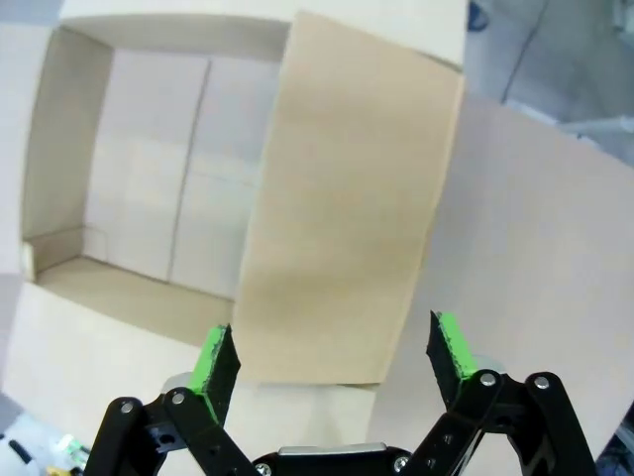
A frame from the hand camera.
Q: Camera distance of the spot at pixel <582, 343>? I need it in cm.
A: around 36.3 cm
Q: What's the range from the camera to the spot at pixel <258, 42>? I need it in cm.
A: around 26.8 cm
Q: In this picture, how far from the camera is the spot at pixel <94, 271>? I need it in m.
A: around 0.346 m
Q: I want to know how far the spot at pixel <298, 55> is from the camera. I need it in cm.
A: around 18.7 cm
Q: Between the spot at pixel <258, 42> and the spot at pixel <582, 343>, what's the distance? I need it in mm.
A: around 498 mm
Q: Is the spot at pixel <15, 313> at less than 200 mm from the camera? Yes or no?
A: no
